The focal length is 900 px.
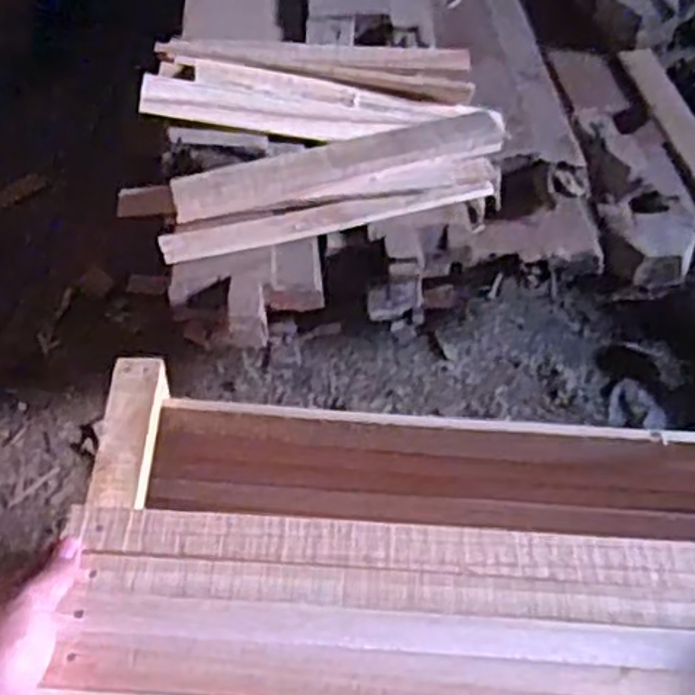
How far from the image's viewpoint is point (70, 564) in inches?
23.00

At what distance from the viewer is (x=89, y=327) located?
1148 millimetres

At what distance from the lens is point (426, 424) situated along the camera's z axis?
0.733 m

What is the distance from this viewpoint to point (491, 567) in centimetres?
59.9

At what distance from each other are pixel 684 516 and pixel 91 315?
2.443 feet

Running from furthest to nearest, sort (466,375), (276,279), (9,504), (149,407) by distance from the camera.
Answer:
(466,375)
(9,504)
(276,279)
(149,407)

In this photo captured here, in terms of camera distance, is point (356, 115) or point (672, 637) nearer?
point (672, 637)

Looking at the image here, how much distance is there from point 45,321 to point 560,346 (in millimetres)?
663

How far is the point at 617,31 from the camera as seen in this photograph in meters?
1.146

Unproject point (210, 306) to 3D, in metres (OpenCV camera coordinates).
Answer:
(-0.118, -0.035, 0.774)

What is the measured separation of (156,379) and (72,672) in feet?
0.738

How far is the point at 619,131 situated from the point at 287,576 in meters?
0.729

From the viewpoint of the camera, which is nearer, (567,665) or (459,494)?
(567,665)

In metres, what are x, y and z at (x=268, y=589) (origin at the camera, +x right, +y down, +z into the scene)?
(-0.051, 0.155, 0.587)

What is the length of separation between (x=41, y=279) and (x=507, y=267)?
2.051ft

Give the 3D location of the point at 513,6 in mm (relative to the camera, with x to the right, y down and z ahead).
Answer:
(193, -396, 1037)

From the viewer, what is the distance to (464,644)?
56.4 centimetres

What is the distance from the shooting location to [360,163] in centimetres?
78.1

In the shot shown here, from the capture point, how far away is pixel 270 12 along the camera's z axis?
3.060 ft

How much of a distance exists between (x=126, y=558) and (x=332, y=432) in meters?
0.203

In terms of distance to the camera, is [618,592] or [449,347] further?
[449,347]

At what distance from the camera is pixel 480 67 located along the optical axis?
0.961 metres

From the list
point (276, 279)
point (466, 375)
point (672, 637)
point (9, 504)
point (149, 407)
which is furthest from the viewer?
point (466, 375)
